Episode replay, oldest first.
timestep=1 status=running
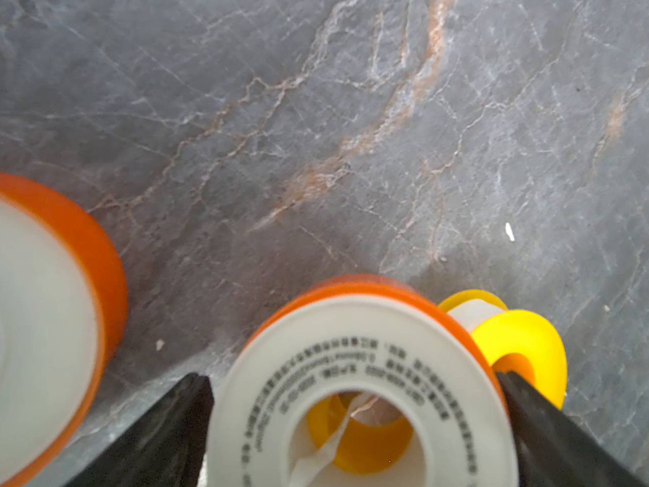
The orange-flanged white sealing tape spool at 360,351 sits 72 mm from the camera.
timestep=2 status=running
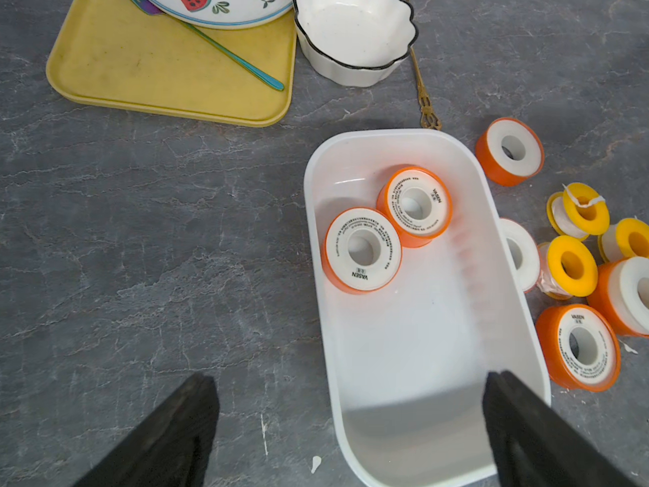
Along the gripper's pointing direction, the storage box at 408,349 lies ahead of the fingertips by 145 mm.
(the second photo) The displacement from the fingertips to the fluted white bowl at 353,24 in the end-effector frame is 6 mm right, 78 mm up and 393 mm forward.
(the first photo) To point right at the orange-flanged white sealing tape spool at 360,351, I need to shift 2 mm right and 27 mm up.
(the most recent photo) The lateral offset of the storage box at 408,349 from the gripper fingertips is 53 mm right.
